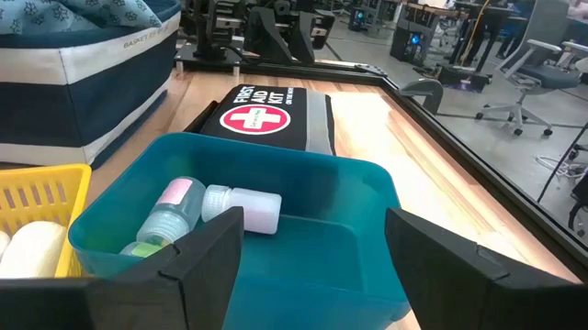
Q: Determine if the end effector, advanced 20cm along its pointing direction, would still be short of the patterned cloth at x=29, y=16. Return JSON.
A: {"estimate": false}
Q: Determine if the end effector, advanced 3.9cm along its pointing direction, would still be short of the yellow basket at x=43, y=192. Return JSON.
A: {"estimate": true}
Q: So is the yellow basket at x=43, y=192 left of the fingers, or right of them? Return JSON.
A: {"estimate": "left"}
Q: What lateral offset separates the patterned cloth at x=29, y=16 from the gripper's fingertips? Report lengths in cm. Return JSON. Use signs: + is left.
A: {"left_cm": 18.6}
